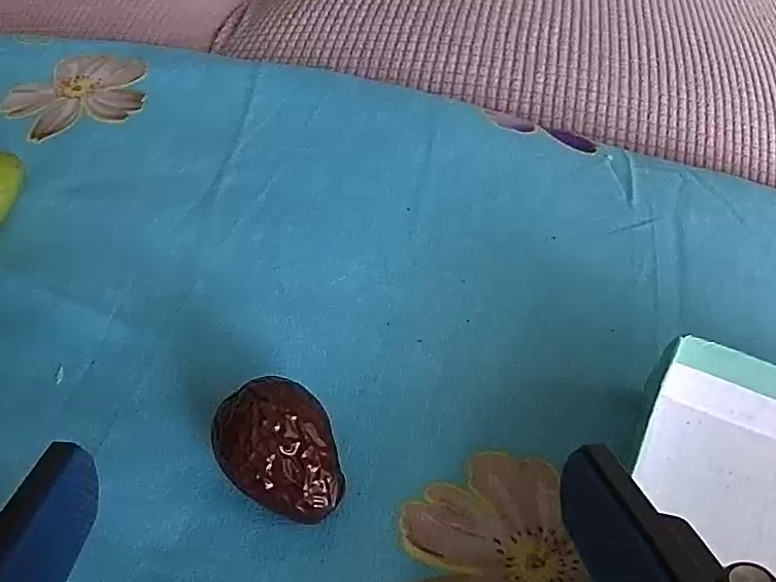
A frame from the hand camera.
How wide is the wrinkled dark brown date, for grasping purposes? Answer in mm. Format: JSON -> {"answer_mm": 33}
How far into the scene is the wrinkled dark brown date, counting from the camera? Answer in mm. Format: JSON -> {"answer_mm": 169}
